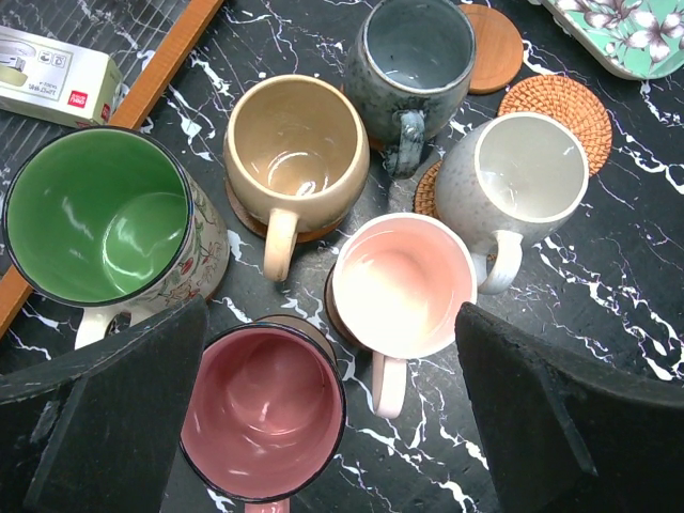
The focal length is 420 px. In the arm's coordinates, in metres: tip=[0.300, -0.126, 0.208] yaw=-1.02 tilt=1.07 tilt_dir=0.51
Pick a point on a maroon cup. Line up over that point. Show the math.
Maroon cup: at (267, 410)
Spot straight below the gripper: (315, 329)
Offset right in the picture ≈ -0.035 m
Offset up in the picture ≈ -0.061 m
Picture right, in the arm's axes = (cos(yaw), sin(yaw)) = (cos(-1.02), sin(-1.02)) = (0.523, -0.852)
Picture up, in the arm's axes = (-sin(yaw), cos(yaw)) = (0.852, 0.523)
Move = offset right · picture right + offset up · picture up = -0.035 · (0.523, -0.852) + (-0.061) · (0.852, 0.523) = (-0.070, -0.002) m
Target = tip + move = (0.300, -0.126) + (-0.070, -0.002) = (0.230, -0.128) m
Length of the move = √((-0.070)² + (-0.002)²) = 0.070 m
Lined up before moving (within 0.02 m)? 0.070 ≥ 0.02, so no
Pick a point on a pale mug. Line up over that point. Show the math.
Pale mug: at (511, 181)
Spot straight below the gripper: (315, 329)
Offset right in the picture ≈ 0.154 m
Offset up in the picture ≈ 0.117 m
Picture right, in the arm's axes = (cos(yaw), sin(yaw)) = (cos(-1.02), sin(-1.02)) = (0.523, -0.852)
Picture up, in the arm's axes = (-sin(yaw), cos(yaw)) = (0.852, 0.523)
Move = offset right · picture right + offset up · picture up = 0.154 · (0.523, -0.852) + 0.117 · (0.852, 0.523) = (0.180, -0.070) m
Target = tip + move = (0.300, -0.126) + (0.180, -0.070) = (0.480, -0.196) m
Length of the move = √(0.180² + (-0.070)²) = 0.193 m
Lined up before moving (within 0.02 m)? 0.193 ≥ 0.02, so no
